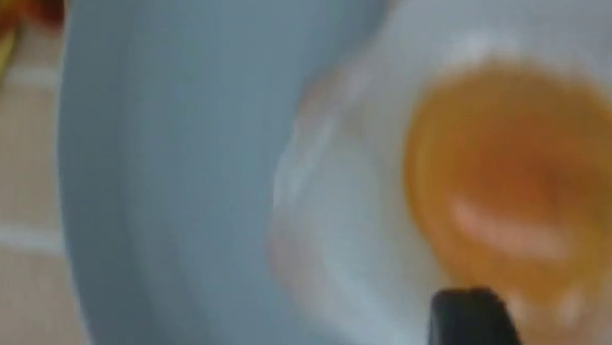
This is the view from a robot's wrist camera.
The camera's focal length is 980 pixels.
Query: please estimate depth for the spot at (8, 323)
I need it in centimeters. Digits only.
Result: 24.8
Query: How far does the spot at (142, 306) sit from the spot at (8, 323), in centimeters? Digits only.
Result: 5.2
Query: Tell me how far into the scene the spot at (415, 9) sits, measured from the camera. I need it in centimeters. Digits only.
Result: 17.6
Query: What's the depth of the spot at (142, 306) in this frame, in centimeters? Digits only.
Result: 21.6
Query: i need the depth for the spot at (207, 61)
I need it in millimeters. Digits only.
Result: 214
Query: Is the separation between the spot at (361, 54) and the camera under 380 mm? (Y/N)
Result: Y
